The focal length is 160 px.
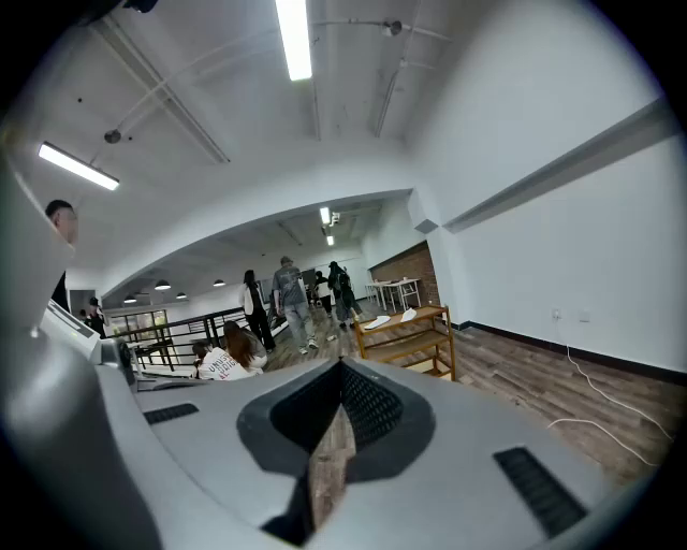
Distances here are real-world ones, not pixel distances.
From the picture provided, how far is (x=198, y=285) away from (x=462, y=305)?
780.9 cm

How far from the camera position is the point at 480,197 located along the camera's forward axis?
1.230 metres

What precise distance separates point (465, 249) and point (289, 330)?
4512 mm

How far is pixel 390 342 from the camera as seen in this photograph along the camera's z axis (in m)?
1.306

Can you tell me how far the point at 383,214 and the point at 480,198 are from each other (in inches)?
114.70

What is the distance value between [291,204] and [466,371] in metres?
2.699

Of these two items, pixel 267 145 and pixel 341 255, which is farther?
pixel 341 255

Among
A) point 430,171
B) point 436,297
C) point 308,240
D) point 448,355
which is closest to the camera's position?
point 448,355

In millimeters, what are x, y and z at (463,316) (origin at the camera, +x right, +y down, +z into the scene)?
(1674, 504, 1934)

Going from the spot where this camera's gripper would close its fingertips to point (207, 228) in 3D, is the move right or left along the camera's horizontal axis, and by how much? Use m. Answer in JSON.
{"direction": "left", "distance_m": 1.979}

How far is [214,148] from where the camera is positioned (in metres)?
1.694

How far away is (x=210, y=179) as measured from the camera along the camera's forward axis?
1.960 m

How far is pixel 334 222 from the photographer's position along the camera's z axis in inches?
177.32

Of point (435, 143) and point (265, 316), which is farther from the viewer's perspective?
point (265, 316)

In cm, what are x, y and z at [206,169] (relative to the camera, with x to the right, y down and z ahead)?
(-229.5, -187.4, 194.6)

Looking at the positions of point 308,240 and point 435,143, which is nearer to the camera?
point 435,143

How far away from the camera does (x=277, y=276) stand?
265.3cm

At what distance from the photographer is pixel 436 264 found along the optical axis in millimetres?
2261

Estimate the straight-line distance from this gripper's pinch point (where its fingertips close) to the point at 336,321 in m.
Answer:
4.454

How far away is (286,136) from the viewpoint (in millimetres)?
1988

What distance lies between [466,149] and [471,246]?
1111 mm

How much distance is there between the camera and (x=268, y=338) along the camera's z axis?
9.806 ft

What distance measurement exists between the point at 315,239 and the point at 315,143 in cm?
419.6

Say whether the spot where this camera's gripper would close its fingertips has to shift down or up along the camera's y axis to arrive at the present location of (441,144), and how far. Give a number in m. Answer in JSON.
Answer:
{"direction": "up", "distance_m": 1.667}

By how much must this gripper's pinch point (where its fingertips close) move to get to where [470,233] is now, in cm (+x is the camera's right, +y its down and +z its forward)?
(157.3, -62.2, 154.6)

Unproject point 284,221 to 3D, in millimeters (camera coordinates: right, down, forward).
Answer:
(-1695, -1714, 4490)

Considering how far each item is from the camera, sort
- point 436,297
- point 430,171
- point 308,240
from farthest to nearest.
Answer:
1. point 308,240
2. point 436,297
3. point 430,171
